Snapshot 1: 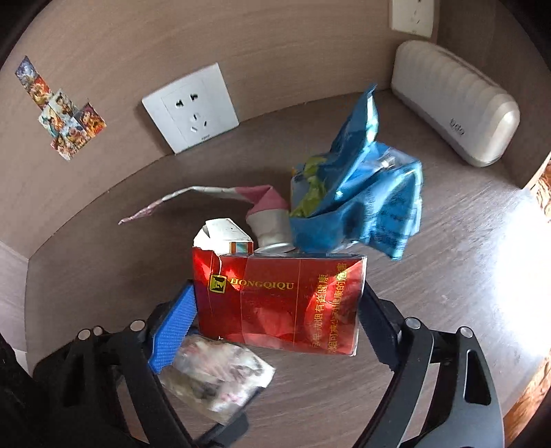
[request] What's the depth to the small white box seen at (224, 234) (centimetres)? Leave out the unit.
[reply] 11.2
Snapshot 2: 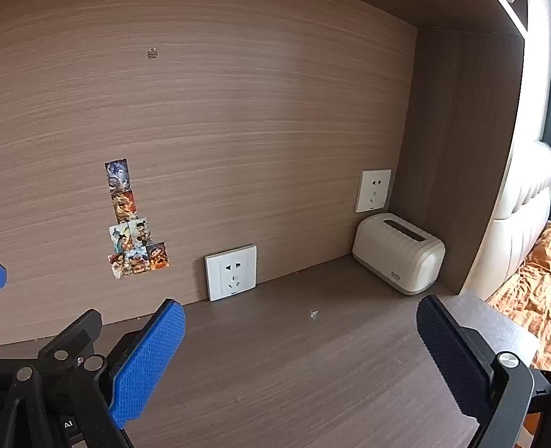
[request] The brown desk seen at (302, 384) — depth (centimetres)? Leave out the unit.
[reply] 32.3
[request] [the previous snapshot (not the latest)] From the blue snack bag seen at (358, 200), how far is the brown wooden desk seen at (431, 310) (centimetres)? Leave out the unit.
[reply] 10.3
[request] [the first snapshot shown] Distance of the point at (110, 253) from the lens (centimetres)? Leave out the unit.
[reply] 18.1
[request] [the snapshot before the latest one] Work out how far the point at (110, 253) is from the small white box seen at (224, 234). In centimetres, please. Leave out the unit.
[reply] 16.9
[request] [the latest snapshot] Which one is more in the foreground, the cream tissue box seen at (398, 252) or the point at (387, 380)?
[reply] point at (387, 380)
